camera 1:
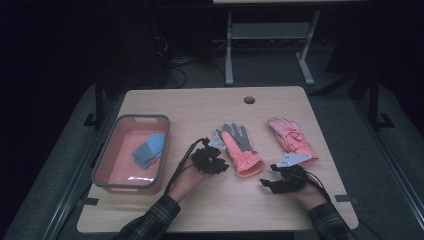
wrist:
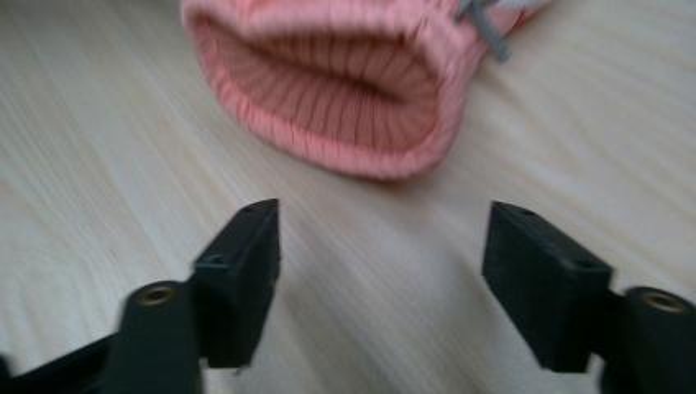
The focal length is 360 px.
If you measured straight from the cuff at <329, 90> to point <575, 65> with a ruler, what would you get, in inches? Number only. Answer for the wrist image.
4.5
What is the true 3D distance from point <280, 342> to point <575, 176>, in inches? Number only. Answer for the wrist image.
4.6
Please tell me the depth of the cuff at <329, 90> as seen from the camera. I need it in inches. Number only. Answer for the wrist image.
4.8
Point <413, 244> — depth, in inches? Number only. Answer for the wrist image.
4.7
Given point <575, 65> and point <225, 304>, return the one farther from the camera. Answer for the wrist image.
point <575, 65>
